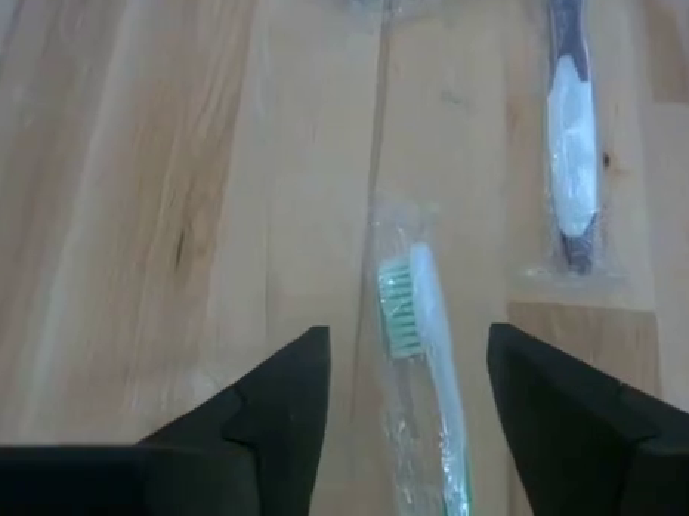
Which arrow key, right or left, moves a cursor on this image from the purple wrapped toothbrush at (568, 132) toward the wrapped green toothbrush at (416, 355)? left
If a scanner moves across this frame left to right, which of the wrapped green toothbrush at (416, 355) or the purple wrapped toothbrush at (568, 132) gets scanned earlier? the wrapped green toothbrush
